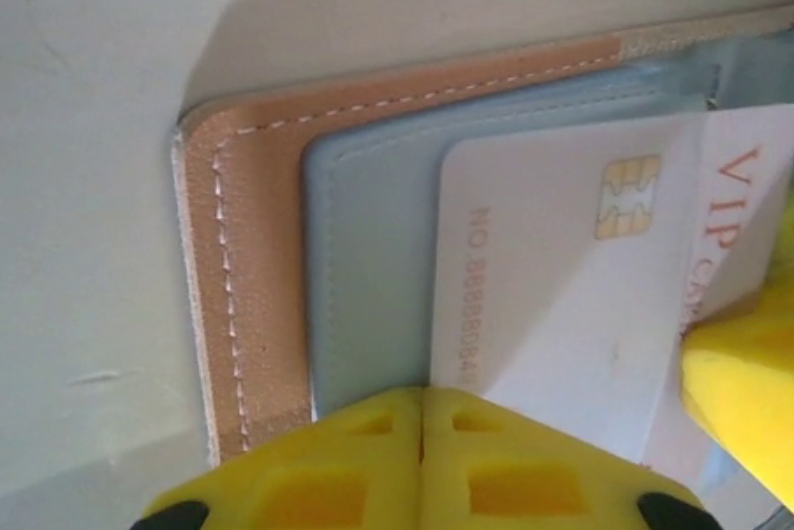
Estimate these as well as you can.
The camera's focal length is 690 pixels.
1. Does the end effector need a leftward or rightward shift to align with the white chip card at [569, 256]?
Looks like right.
